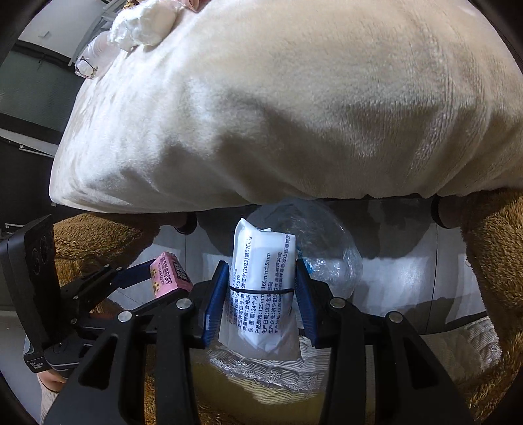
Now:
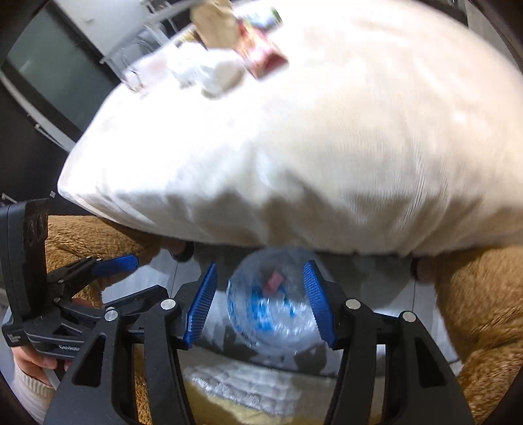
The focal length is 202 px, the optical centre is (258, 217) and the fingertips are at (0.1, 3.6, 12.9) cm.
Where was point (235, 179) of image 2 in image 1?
[172, 127]
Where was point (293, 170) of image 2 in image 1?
[237, 88]
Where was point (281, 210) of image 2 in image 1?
[243, 152]
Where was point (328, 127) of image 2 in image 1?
[281, 21]
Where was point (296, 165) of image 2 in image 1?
[240, 80]
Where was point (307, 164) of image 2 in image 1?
[257, 75]
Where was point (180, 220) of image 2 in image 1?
[150, 193]
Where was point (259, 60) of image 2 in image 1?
out of view
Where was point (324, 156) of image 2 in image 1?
[280, 57]
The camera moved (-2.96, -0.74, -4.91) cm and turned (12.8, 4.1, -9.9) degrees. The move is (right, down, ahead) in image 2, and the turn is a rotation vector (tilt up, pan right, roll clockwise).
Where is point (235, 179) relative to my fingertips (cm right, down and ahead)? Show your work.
Match in image 1: (172, 127)
Lens distortion: too large to triangulate
Estimated depth ≈ 15.1 cm
Right of the camera = (x - centre x) * depth / focal length = (235 - 258) * 15.1 / 202 = -1.7 cm
Down from the camera = (y - centre y) * depth / focal length = (179 - 217) * 15.1 / 202 = -2.8 cm
Offset = (right, down, depth) - fingertips = (-1.7, -2.8, 15.1) - (0.1, 3.6, 12.9) = (-1.8, -6.4, 2.2) cm
If I closed now, would that point be between the fingertips? no
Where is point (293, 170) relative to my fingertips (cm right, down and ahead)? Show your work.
Match in image 1: (237, 88)
Lens distortion: large, but it mostly cancels out here
Without the rotation = (237, 88) rotated by (-12.8, -4.1, 9.9) degrees = (242, 141)
Parallax in x = 242 - 293 = -51 px
Pixels from centre = 242 - 258 = -16 px
Depth = (focal length * move right - pixels from centre * move ahead) / parallax = (202 * (-2.96) - (-16) * (-4.91)) / (-51) = (-597.92 - 78.56) / (-51) = -676.48 / (-51) = 13.3 cm
Right of the camera = (x - centre x) * depth / focal length = (293 - 258) * 13.3 / 202 = 2.3 cm
Down from the camera = (y - centre y) * depth / focal length = (170 - 217) * 13.3 / 202 = -3.1 cm
Offset = (right, down, depth) - fingertips = (2.3, -3.1, 13.3) - (0.1, 3.6, 12.9) = (2.2, -6.7, 0.4) cm
If I closed now, would that point be between the fingertips? no
